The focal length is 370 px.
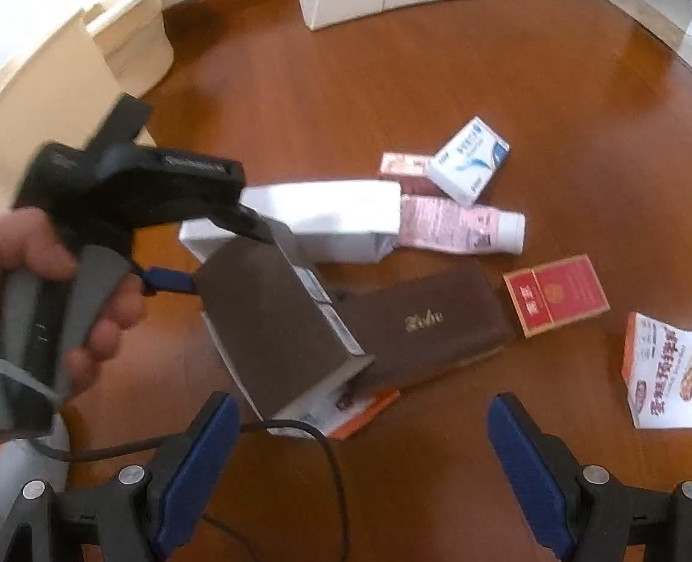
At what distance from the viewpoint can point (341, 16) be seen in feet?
1.714

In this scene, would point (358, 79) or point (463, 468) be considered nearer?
point (463, 468)

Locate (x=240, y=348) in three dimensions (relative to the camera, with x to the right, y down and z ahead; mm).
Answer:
(-68, 42, 231)

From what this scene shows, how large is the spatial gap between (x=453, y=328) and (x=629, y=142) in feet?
1.136

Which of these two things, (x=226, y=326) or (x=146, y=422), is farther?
(x=146, y=422)

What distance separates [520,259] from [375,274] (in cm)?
12.8

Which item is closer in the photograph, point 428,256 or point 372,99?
point 428,256

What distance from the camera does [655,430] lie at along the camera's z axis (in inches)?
8.75

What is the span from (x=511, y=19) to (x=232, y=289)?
60.7 centimetres

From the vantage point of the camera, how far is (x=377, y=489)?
0.249 metres

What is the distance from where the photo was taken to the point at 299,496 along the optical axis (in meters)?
0.253

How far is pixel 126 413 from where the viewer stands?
0.299 metres

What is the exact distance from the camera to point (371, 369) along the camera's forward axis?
25.2 centimetres

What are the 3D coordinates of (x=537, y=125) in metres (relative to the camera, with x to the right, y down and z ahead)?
(0.216, -0.182, 0.363)

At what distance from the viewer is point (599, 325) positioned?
0.269 metres

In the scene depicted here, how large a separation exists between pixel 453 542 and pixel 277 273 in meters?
0.234

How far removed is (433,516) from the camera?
233 mm
